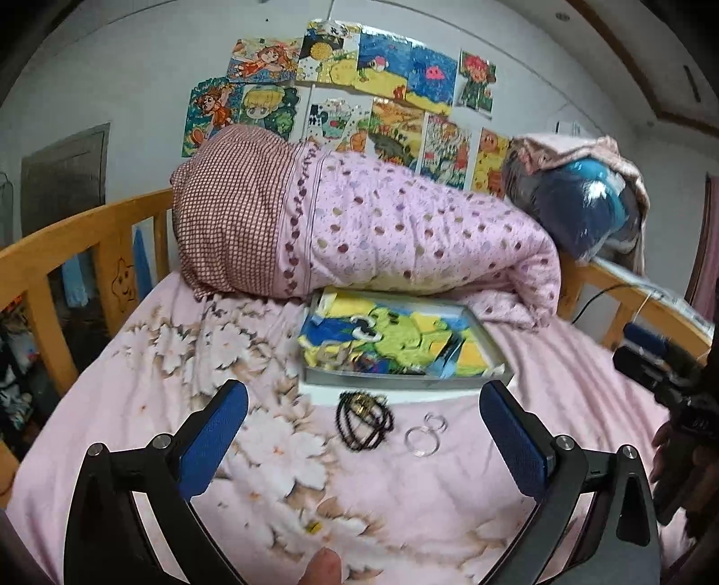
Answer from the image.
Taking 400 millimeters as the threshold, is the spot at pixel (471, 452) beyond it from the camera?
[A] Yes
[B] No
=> B
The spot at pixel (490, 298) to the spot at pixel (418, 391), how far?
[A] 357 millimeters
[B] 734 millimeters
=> A
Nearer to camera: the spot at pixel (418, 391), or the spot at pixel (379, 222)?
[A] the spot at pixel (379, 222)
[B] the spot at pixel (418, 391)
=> B
